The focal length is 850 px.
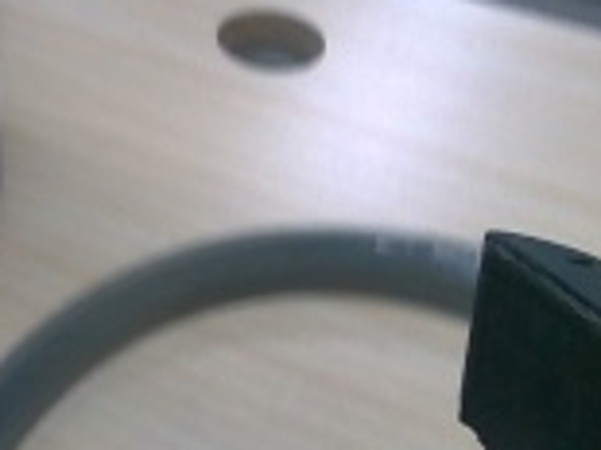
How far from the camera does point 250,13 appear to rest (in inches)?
16.05

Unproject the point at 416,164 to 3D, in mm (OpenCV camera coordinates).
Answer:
(43, -24, 349)

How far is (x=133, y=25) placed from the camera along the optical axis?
0.386 m

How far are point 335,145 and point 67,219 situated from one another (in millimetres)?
114

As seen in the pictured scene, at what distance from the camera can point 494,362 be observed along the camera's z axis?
101mm

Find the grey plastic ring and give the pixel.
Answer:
(149, 323)

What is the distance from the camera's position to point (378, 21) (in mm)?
419

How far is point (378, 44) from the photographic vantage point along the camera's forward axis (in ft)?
1.328

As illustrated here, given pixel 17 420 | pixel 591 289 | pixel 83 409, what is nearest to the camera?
pixel 591 289

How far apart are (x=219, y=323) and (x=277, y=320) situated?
0.019m

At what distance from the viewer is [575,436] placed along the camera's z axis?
8.8 cm

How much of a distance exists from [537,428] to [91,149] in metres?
0.258

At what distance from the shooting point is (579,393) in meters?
0.087

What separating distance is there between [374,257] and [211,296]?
0.180 feet

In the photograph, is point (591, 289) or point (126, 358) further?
point (126, 358)

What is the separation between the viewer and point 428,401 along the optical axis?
0.271 meters

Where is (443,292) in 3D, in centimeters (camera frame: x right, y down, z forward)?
(4.5, 2.2, 29.1)

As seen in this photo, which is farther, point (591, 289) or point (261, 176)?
point (261, 176)
